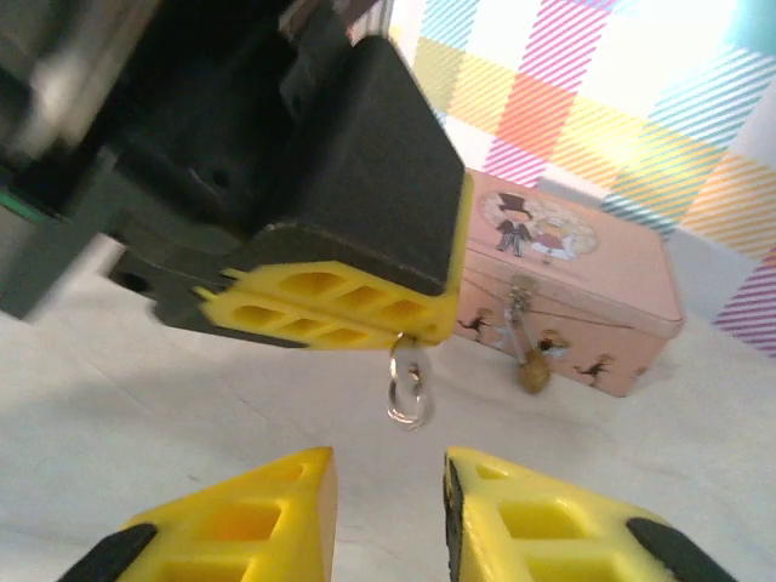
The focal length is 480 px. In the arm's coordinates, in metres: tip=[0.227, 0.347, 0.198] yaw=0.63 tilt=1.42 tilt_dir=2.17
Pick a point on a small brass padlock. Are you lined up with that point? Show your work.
Small brass padlock: pixel (532, 375)
Going straight down, the gripper lands: below the picture
Offset right in the picture ≈ 0.153 m
Offset up in the picture ≈ 0.217 m
Picture right, in the arm's axes = (cos(yaw), sin(yaw)) = (cos(0.63), sin(0.63)) = (0.808, 0.589)
Picture up, in the arm's axes = (-sin(yaw), cos(yaw)) = (-0.589, 0.808)
Move = offset right × picture right + offset up × picture up = 0.153 × (0.808, 0.589) + 0.217 × (-0.589, 0.808) = (-0.004, 0.265) m
New position = tip + move = (0.227, 0.347) + (-0.004, 0.265) = (0.223, 0.612) m
Distance to move = √((-0.004)² + 0.265²) = 0.265 m
Lined up (within 0.02 m)? 0.265 ≥ 0.02, so no
